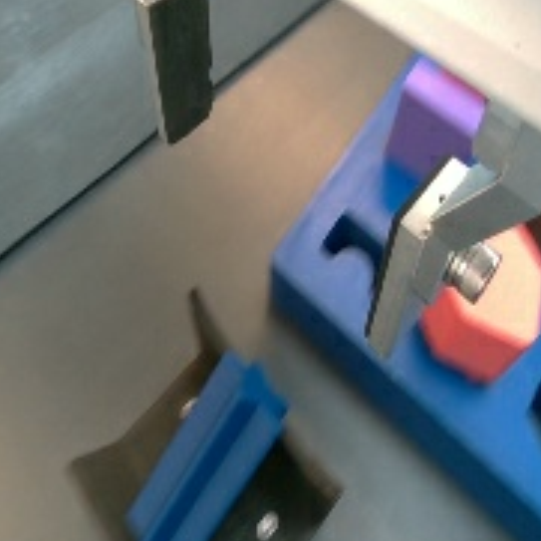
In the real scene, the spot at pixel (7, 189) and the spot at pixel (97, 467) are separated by 18.5 cm, point to point.
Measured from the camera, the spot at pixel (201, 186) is 39.4 cm away.
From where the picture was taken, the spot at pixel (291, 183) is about 39.8 cm away.
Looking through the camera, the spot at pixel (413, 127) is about 31.8 cm away.
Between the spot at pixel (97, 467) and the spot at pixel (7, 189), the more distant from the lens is the spot at pixel (7, 189).
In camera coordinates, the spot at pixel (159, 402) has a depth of 31.5 cm.
